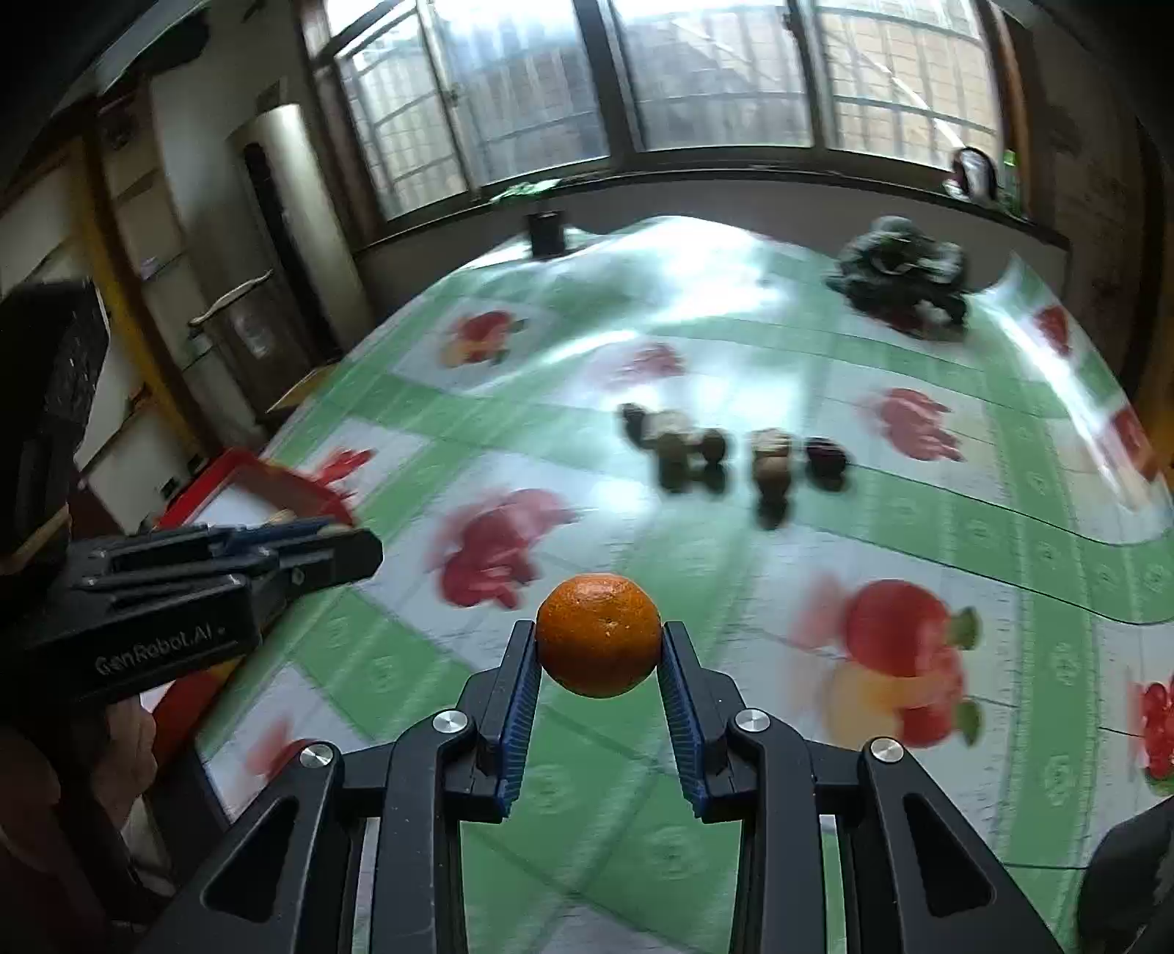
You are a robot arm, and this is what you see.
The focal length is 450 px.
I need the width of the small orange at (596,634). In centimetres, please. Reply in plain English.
3.2 cm, roughly.

